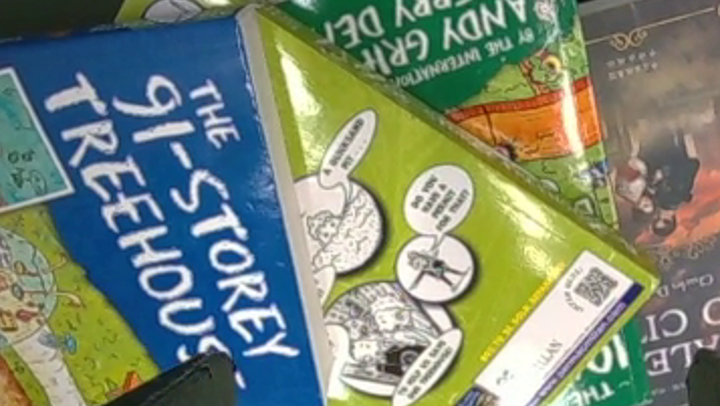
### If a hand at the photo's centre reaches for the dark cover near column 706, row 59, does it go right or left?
Right.

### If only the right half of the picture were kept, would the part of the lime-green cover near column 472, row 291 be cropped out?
No.

